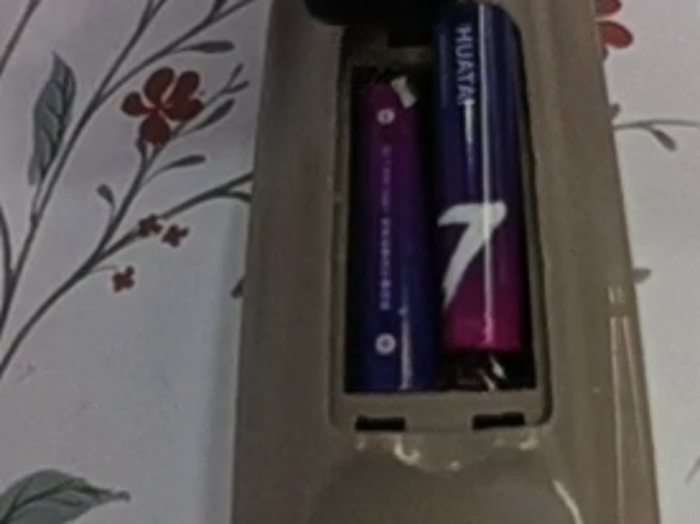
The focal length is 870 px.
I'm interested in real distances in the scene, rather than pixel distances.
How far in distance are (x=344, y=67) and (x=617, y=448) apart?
6.2 centimetres

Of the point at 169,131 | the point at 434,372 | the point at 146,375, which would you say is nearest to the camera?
the point at 434,372

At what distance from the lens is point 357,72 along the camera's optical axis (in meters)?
0.117

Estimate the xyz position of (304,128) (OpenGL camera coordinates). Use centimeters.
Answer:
(-0.6, 1.8, -11.5)

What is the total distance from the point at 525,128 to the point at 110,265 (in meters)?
0.067

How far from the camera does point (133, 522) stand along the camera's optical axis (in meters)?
0.114

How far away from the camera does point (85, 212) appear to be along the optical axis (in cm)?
13.9

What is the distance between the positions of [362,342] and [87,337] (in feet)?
0.166

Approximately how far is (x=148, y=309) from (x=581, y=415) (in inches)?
2.67

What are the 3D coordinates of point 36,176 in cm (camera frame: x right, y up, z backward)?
(-5.4, 1.5, -14.4)

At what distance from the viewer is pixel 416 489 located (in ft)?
0.291

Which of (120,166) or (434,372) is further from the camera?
(120,166)

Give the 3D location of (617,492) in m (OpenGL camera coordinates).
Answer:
(0.028, -0.025, -0.088)

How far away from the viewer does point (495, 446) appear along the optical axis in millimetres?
90

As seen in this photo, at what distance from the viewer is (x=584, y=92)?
11.6 cm

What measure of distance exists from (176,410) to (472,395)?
0.047 metres

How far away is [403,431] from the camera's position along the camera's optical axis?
0.093 meters

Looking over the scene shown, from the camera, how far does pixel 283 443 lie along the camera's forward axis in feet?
0.315

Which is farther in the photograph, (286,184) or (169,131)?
(169,131)

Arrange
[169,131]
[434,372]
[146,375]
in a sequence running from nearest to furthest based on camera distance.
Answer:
[434,372], [146,375], [169,131]

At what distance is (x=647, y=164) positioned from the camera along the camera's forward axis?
129 mm

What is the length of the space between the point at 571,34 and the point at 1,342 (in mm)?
99
